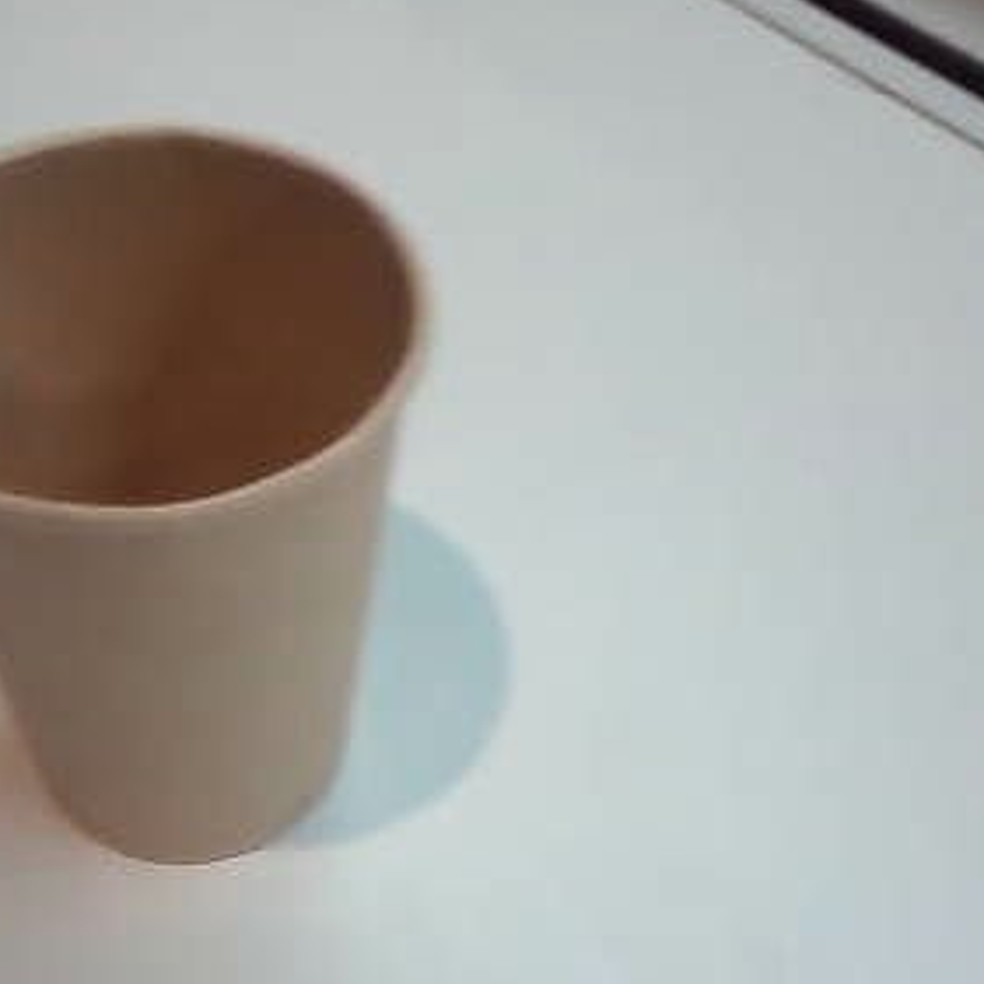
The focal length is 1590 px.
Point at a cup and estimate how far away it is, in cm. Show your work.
Pixel: (134, 344)
Opposite edges: (41, 145), (341, 746)
Size in pixels = √((341 − 41)² + (746 − 145)²) = 672 px
Real size ≈ 9.9 cm
Depth = focal length × real size ÷ size in pixels = 1590 × 9.9 ÷ 672 = 23.4 cm
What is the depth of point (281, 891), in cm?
24.5
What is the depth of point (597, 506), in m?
0.298
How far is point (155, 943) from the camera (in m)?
0.239
